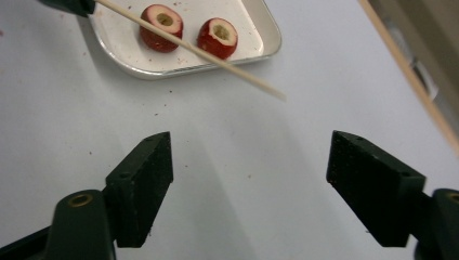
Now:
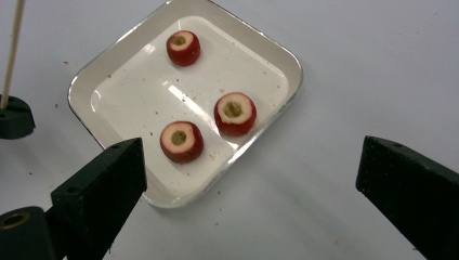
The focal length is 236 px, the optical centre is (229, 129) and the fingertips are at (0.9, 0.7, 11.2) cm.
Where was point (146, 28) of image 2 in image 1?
out of view
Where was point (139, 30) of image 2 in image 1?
out of view
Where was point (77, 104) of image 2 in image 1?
out of view
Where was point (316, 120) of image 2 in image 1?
[270, 88]
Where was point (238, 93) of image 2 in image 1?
[231, 25]
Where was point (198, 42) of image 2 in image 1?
out of view
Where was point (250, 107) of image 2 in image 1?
[235, 40]
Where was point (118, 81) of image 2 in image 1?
out of view
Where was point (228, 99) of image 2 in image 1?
[221, 23]
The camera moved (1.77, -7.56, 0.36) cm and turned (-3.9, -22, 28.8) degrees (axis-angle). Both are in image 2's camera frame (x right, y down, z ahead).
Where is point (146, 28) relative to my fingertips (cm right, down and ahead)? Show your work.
Same point in image 1: out of view, so can't triangulate
Estimated depth ~ 21.6 cm
Right of the camera = (x - centre x) * depth / focal length = (146 - 229) * 21.6 / 236 = -7.6 cm
Down from the camera = (y - centre y) * depth / focal length = (28 - 129) * 21.6 / 236 = -9.2 cm
From the fingertips = (right, down, depth) - fingertips = (-7.6, -9.2, 21.6) - (0.9, 0.7, 11.2) = (-8.5, -9.9, 10.4) cm
Between the fingers? no
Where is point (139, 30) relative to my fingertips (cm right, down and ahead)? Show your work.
Same point in image 1: out of view, so can't triangulate
Estimated depth ~ 21.3 cm
Right of the camera = (x - centre x) * depth / focal length = (139 - 229) * 21.3 / 236 = -8.1 cm
Down from the camera = (y - centre y) * depth / focal length = (30 - 129) * 21.3 / 236 = -8.9 cm
From the fingertips = (right, down, depth) - fingertips = (-8.1, -8.9, 21.3) - (0.9, 0.7, 11.2) = (-9.0, -9.6, 10.1) cm
Between the fingers? no
